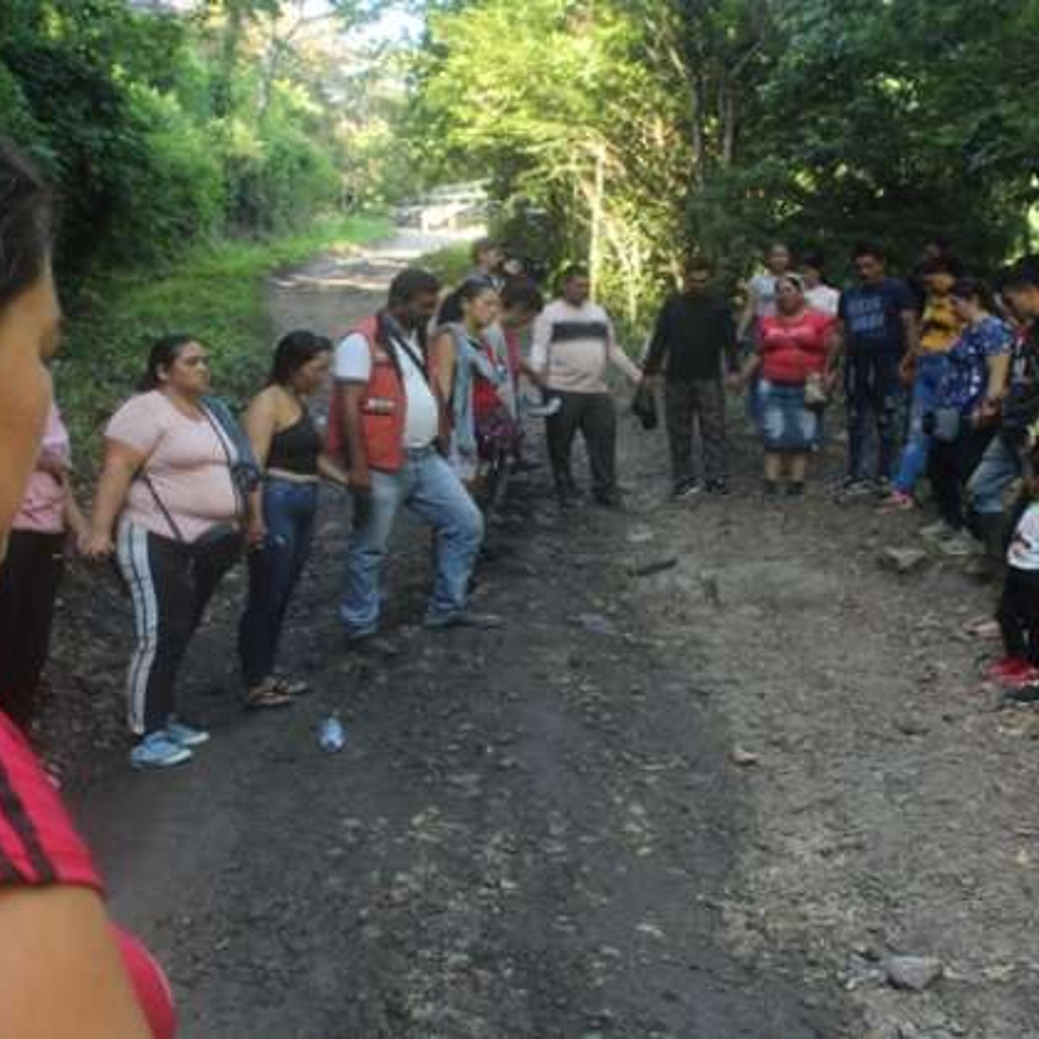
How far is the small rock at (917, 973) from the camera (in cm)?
382.2
